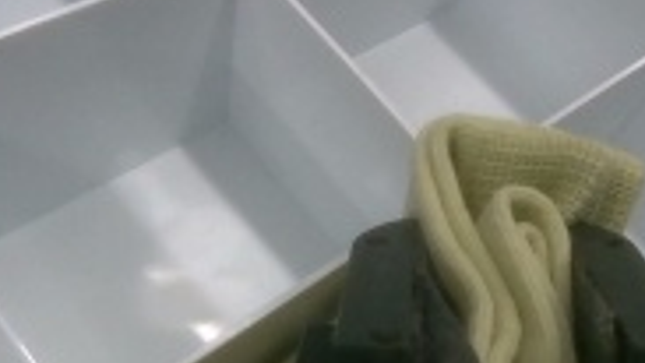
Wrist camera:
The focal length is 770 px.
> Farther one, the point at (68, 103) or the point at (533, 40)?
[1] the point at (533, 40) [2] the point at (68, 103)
[1]
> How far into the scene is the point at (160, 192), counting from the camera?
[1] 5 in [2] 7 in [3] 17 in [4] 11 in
[2]
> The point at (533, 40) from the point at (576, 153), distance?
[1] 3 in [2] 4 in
[2]
